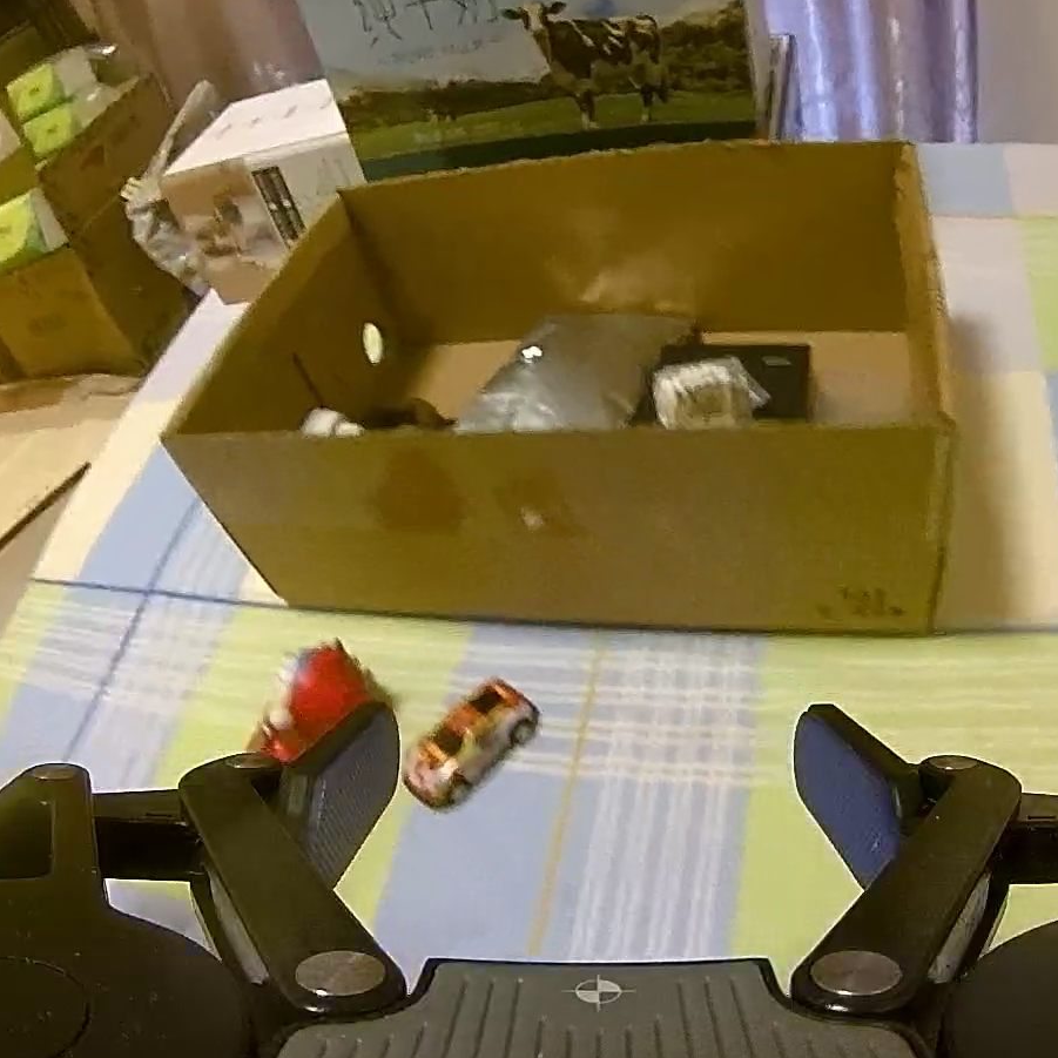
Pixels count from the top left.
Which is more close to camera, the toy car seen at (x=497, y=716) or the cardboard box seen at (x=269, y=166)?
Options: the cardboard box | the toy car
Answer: the toy car
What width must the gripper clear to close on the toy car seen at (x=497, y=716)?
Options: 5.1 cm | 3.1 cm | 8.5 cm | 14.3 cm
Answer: 3.1 cm
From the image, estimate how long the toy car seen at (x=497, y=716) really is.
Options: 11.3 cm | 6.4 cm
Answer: 6.4 cm
